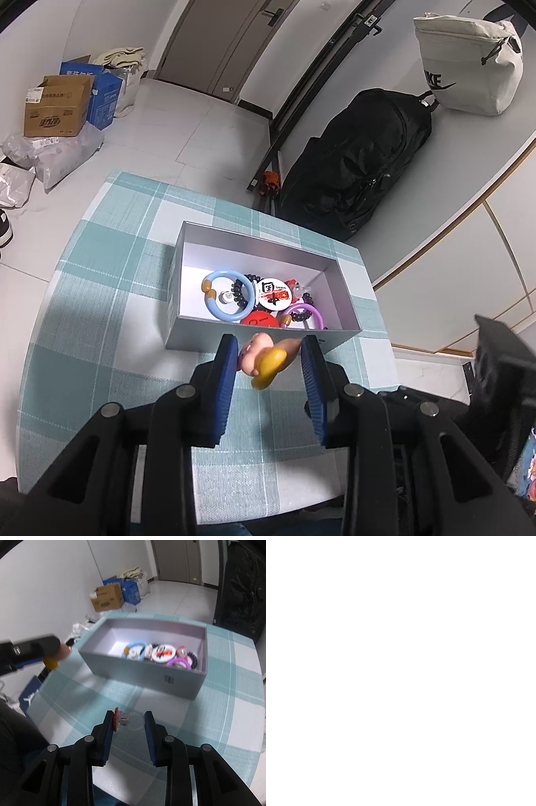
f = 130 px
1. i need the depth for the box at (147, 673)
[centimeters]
about 15.6 cm
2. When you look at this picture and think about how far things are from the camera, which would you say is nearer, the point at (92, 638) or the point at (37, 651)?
the point at (37, 651)
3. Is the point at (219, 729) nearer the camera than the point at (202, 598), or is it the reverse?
the point at (219, 729)
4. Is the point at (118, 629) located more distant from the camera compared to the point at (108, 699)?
yes
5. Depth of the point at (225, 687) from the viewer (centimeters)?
about 16.1 cm
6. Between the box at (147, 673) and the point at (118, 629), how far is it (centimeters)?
about 13.3 cm
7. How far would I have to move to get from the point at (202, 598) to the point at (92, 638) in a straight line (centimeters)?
about 170.3 cm
